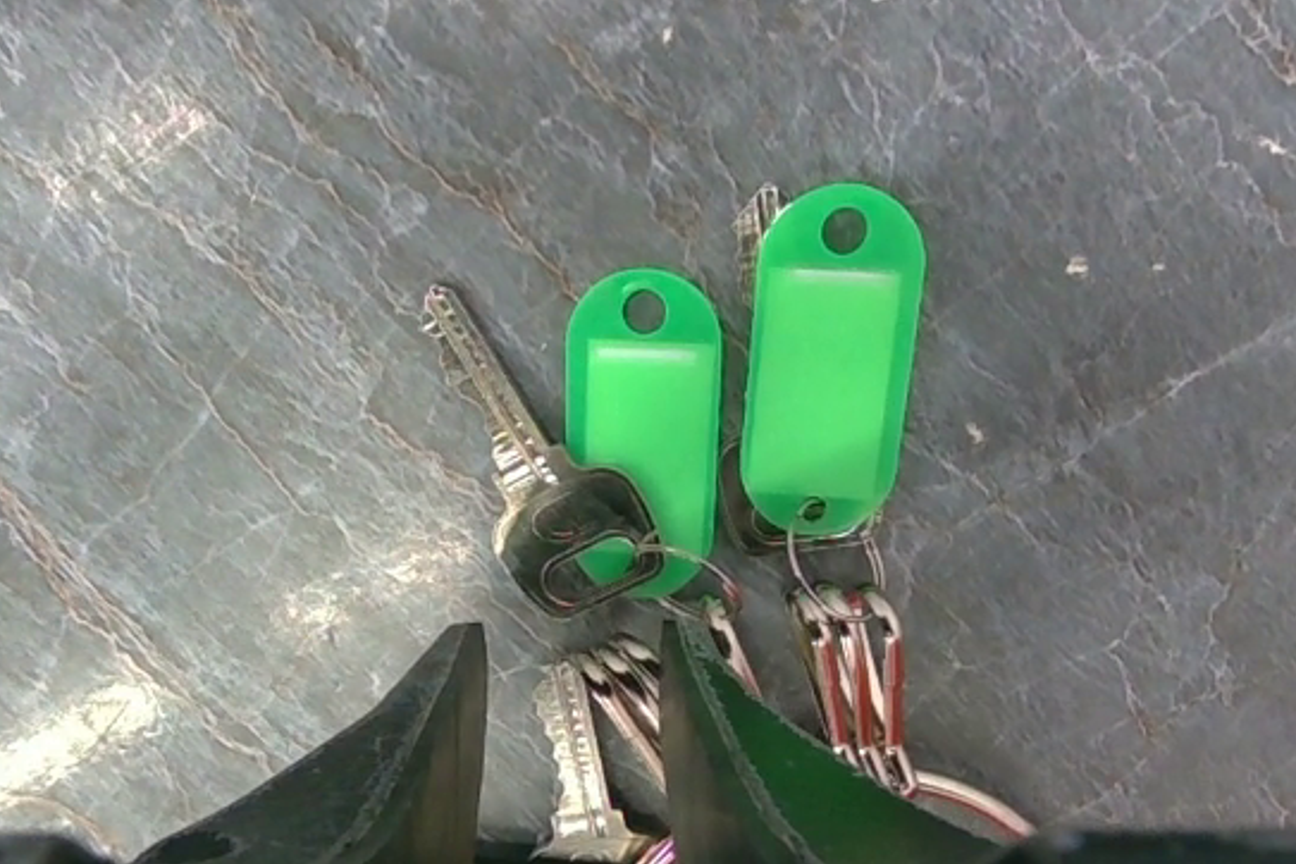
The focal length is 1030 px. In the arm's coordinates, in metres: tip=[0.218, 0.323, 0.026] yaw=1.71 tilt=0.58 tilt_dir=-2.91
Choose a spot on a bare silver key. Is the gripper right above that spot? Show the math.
Bare silver key: pixel (571, 507)
Going straight down, the gripper lands at: (575, 624)
Offset right in the picture ≈ 0.001 m
Offset up in the picture ≈ 0.019 m
Picture right, in the arm's axes = (cos(yaw), sin(yaw)) = (cos(1.71), sin(1.71)) = (-0.139, 0.990)
Picture up, in the arm's axes = (-sin(yaw), cos(yaw)) = (-0.990, -0.139)
Move = offset right × picture right + offset up × picture up = 0.001 × (-0.139, 0.990) + 0.019 × (-0.990, -0.139) = (-0.019, -0.002) m
New position = tip + move = (0.218, 0.323) + (-0.019, -0.002) = (0.199, 0.321) m
Length of the move = √((-0.019)² + (-0.002)²) = 0.019 m
Lined up (within 0.02 m)? 0.019 < 0.02, so yes
